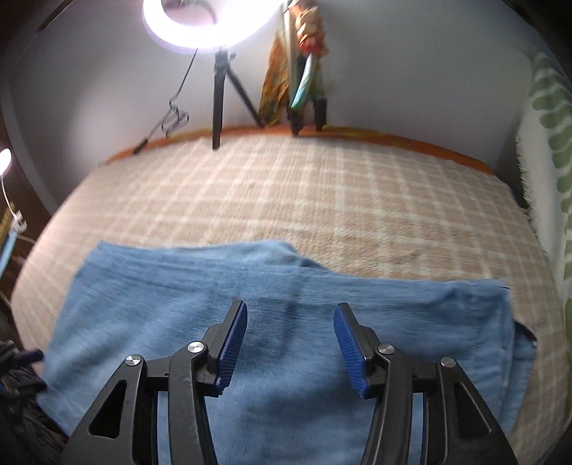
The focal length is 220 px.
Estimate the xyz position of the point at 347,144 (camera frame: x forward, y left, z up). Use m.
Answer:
(0.365, -0.110, 0.191)

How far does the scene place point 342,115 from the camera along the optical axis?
41.2cm

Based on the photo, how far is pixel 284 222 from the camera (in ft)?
0.80

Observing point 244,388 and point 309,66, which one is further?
point 309,66

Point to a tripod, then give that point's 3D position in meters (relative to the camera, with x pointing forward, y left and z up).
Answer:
(218, 89), at (0.321, 0.132, 0.298)

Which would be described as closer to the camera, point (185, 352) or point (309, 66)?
point (185, 352)

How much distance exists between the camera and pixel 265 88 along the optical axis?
1.213ft

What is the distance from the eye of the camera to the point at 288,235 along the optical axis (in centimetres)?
23.2

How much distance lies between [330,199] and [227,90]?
13.70 inches

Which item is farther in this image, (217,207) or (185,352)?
(217,207)

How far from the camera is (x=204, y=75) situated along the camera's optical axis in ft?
1.09

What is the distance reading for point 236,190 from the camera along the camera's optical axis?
0.29 metres

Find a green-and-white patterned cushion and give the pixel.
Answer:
(551,161)

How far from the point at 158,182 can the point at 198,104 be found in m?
0.23

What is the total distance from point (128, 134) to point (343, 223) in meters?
0.67

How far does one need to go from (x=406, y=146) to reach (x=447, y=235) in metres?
0.25

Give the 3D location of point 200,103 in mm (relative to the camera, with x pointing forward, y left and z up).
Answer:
(394, 202, 330)

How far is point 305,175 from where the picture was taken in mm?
300

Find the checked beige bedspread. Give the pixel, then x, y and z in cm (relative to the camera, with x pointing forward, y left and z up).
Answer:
(322, 193), at (27.3, -4.4, 6.9)

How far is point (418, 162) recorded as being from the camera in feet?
1.08
